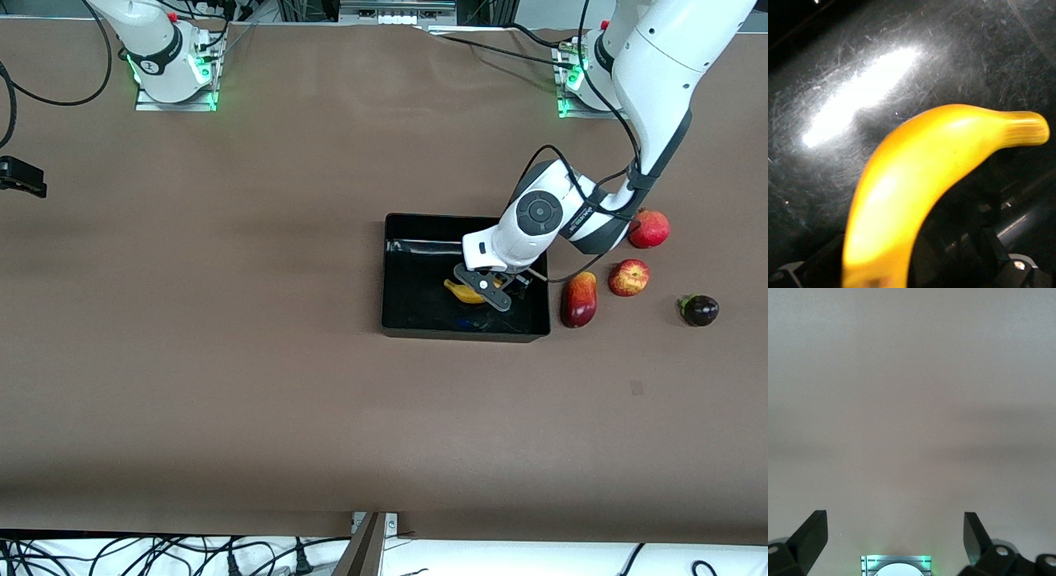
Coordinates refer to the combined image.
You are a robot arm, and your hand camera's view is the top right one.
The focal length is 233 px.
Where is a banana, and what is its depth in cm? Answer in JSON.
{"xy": [935, 162], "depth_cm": 10.1}
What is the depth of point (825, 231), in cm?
13.7
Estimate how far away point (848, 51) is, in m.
0.124
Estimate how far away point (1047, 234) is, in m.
0.147
